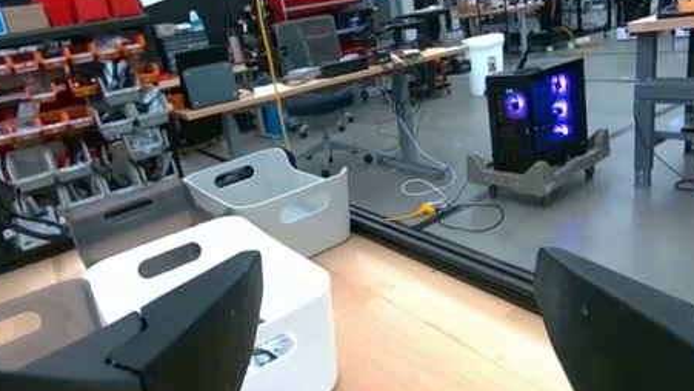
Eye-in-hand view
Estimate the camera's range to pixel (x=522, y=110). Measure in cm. 243.1 centimetres
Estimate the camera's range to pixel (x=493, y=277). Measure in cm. 43.7 centimetres
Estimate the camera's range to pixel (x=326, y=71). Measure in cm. 273.2 centimetres
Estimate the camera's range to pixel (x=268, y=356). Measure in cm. 32.2 centimetres
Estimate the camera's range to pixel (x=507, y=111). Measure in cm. 251.2 centimetres
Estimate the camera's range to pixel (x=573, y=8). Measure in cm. 445.0 centimetres
